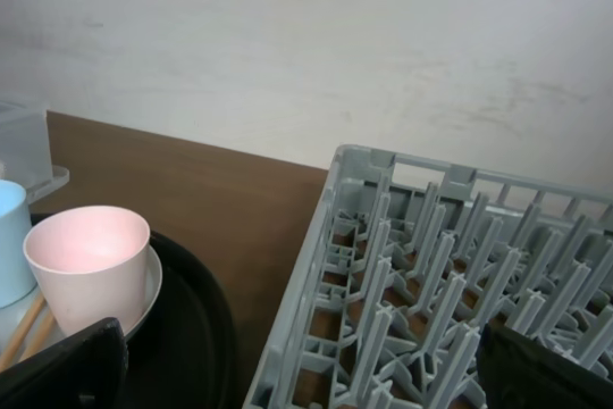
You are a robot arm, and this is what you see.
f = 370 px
> The small pink cup near 84,245: nearer than 20 cm to the end effector's fingertips?
A) No
B) Yes
A)
